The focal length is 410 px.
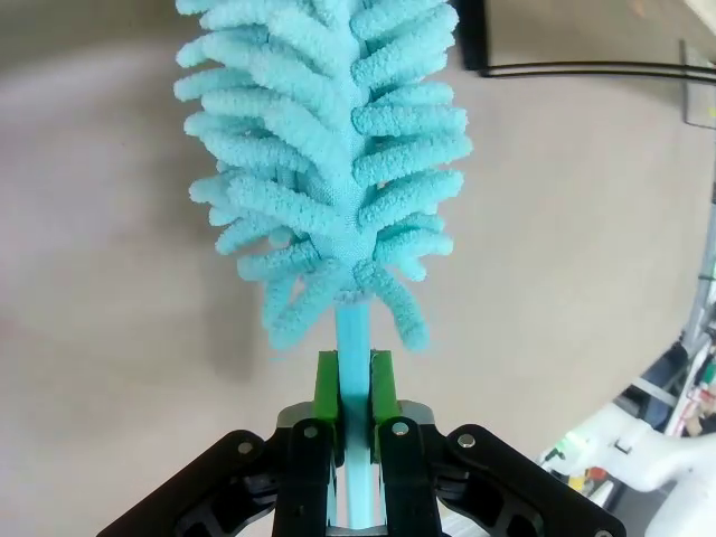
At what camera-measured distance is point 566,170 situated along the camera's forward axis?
0.282 m

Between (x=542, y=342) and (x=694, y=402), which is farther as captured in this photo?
(x=694, y=402)

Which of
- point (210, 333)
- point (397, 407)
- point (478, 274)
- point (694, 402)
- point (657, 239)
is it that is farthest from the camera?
point (694, 402)

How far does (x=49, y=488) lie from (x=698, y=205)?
82.1 cm

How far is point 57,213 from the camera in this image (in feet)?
0.460

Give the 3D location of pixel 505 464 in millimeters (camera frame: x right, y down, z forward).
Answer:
(36, 48, 90)

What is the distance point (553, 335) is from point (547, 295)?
0.049 metres

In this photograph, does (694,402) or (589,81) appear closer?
(589,81)

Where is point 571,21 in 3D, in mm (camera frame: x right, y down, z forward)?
(164, -197, 242)

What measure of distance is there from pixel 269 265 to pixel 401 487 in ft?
0.209

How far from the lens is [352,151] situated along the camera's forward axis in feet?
0.298

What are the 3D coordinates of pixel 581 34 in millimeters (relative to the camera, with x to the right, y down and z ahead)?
(176, -193, 250)

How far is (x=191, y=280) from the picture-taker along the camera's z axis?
0.180 meters

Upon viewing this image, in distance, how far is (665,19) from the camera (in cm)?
31.3

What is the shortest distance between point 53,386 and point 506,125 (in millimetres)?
304

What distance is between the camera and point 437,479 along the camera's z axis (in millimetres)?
97

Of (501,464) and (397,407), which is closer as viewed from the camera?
(501,464)

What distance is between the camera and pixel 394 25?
81mm

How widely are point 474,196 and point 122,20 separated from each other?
0.712 feet

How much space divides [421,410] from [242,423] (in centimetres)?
13.9

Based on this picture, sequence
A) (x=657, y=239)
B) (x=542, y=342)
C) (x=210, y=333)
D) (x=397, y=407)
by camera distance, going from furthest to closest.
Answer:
(x=657, y=239)
(x=542, y=342)
(x=210, y=333)
(x=397, y=407)

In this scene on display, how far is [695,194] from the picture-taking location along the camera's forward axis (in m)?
0.456

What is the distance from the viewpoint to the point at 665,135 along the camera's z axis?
359mm
